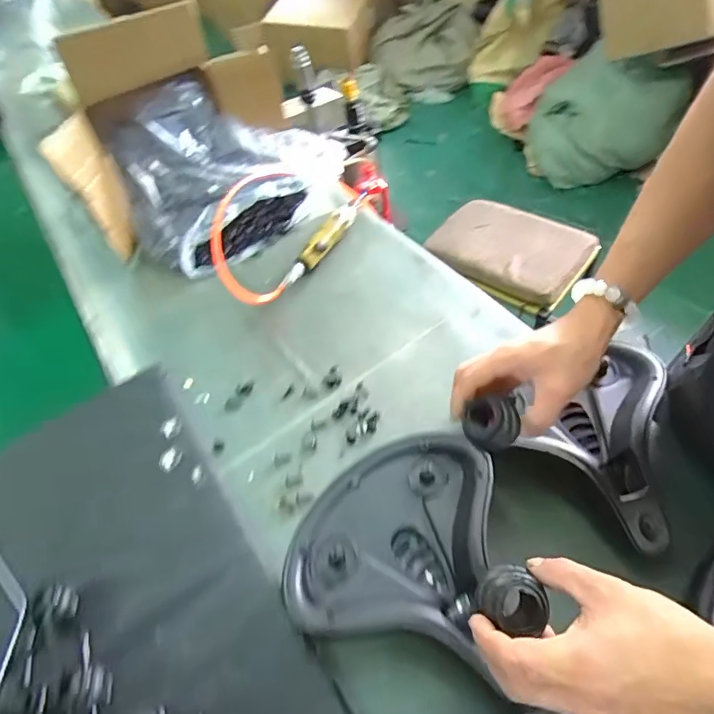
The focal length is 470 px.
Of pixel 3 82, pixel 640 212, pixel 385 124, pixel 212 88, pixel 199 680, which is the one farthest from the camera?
pixel 385 124

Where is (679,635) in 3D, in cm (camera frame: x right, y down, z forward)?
(18.3, 15.7, 26.9)

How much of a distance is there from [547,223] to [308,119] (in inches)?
29.95

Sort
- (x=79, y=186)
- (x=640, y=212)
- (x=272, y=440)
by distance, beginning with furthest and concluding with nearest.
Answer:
(x=79, y=186)
(x=272, y=440)
(x=640, y=212)

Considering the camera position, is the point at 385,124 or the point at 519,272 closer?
the point at 519,272

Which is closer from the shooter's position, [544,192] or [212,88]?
[212,88]

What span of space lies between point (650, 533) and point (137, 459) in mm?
586

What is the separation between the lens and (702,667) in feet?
0.840

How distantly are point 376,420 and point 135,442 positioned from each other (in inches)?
12.13

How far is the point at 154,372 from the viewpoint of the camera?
0.732 metres

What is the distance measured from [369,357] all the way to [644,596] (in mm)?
460

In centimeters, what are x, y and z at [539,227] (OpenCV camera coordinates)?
(44.0, -31.3, 109.5)

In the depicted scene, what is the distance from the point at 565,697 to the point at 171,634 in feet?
1.273

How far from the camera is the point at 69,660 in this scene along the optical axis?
1.637 feet

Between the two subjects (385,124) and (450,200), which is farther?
(385,124)

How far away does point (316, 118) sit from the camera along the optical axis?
1.367 meters

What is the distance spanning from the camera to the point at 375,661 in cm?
49.1

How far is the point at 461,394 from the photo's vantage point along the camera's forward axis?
1.366ft

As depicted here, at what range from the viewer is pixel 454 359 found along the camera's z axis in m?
0.683

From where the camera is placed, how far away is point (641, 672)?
0.265m

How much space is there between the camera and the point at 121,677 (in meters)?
0.492

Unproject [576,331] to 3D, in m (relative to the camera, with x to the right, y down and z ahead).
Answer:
(0.183, -0.022, 0.382)

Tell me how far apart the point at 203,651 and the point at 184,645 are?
0.020 meters
